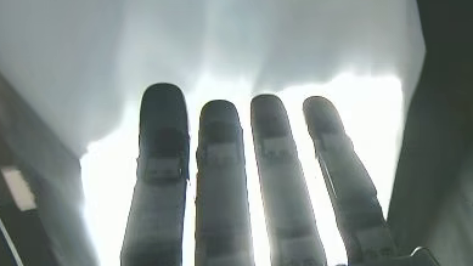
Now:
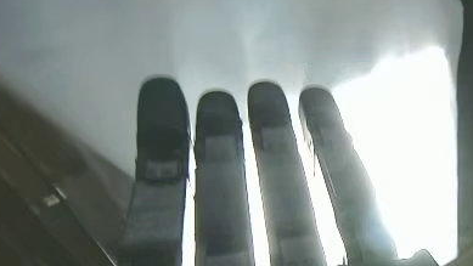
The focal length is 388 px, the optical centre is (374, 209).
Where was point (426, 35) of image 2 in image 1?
[388, 61]
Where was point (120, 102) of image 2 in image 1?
[60, 28]
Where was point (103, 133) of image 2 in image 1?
[29, 55]
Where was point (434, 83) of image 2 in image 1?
[388, 112]
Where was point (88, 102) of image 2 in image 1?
[20, 16]
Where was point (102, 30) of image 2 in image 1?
out of view
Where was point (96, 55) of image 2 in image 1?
out of view
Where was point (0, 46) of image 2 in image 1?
out of view
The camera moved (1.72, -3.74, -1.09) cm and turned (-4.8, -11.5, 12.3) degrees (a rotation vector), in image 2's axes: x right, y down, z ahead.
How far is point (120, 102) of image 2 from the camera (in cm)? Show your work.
In image 1: (60, 28)
Lens distortion: too large to triangulate
Estimated depth ≈ 51.6 cm
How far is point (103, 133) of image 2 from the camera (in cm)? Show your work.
In image 1: (29, 55)
Lens distortion: too large to triangulate
Estimated depth ≈ 51.5 cm
